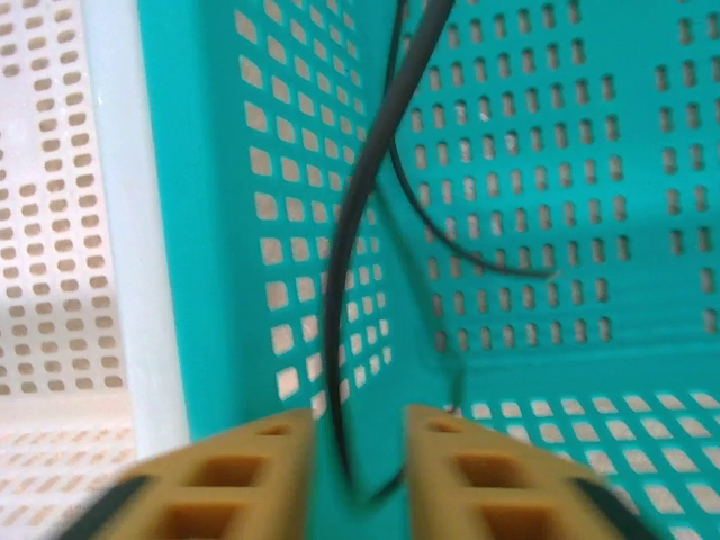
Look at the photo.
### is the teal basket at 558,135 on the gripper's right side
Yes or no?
yes

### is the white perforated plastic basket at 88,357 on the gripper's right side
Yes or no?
no

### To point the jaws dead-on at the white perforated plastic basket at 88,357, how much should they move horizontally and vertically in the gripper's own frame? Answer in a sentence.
Move 13 centimetres left and 6 centimetres down.

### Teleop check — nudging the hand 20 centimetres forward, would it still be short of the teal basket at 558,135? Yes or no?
no

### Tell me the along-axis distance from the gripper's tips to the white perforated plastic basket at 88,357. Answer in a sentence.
I'd say 10 centimetres.

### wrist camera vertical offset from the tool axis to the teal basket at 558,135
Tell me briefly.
A correction of 4 centimetres up.

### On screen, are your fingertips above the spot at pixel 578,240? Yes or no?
No.

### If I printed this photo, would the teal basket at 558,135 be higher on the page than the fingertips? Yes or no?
Yes.

